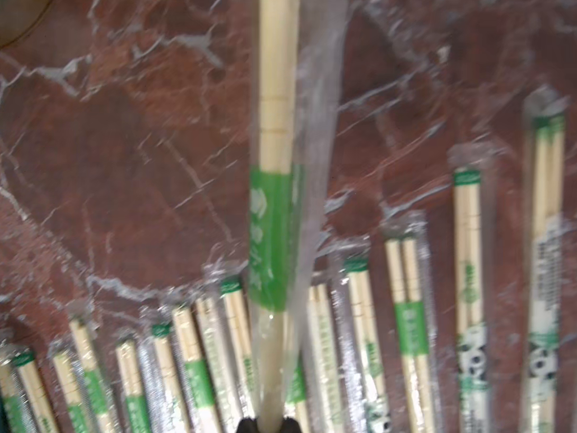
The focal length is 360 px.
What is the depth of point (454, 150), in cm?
17.4
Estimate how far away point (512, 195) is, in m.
0.173
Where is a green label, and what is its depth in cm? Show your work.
Location: (409, 310)
Endpoints: (408, 302), (415, 355)
Span in the image = √((415 − 408)² + (355 − 302)²) = 53 px
Real span ≈ 2.7 cm
Distance from the camera = focal length × real span / span in the image = 360 × 2.7 / 53 = 18.3 cm
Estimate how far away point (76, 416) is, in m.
0.229
